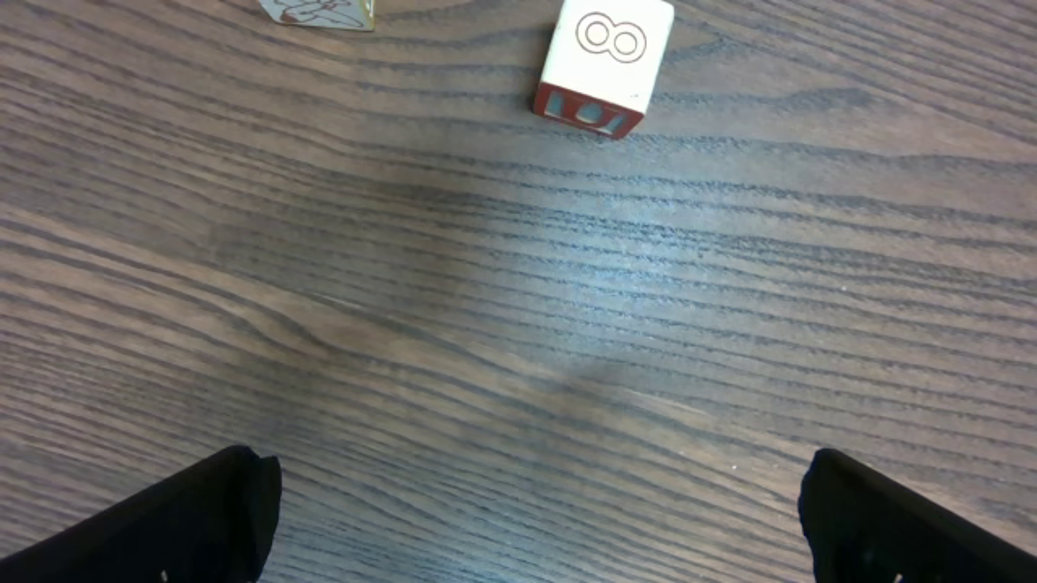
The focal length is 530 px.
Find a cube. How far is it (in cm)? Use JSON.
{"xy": [610, 39], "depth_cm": 13.9}
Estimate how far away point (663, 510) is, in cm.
17.7
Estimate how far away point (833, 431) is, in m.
0.179
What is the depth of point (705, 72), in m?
0.172
